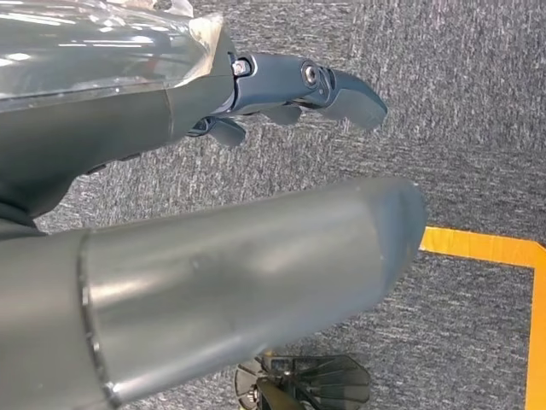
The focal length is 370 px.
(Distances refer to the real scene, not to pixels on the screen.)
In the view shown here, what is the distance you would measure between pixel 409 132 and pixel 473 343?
235mm

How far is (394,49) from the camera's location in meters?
0.424

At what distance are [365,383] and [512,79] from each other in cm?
37.1

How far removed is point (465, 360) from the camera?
365 millimetres

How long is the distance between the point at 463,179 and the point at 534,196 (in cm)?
7.4

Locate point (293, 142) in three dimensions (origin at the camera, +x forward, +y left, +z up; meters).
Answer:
(0.433, -0.025, 0.074)

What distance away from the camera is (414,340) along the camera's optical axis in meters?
0.378

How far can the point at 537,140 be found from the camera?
382 mm

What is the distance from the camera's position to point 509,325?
361 millimetres

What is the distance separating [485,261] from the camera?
0.374 metres

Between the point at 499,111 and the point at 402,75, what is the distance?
114mm

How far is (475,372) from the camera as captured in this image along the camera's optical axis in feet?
1.184

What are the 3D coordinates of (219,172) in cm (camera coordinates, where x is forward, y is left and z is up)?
(44.4, 6.3, 3.8)

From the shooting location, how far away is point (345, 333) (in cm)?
39.5

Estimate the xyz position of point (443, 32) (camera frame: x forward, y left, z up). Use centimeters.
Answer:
(41.6, -19.8, 20.0)

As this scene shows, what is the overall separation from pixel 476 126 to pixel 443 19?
0.444 feet

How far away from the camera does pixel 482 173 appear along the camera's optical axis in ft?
1.272

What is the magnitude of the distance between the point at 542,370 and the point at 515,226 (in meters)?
0.145
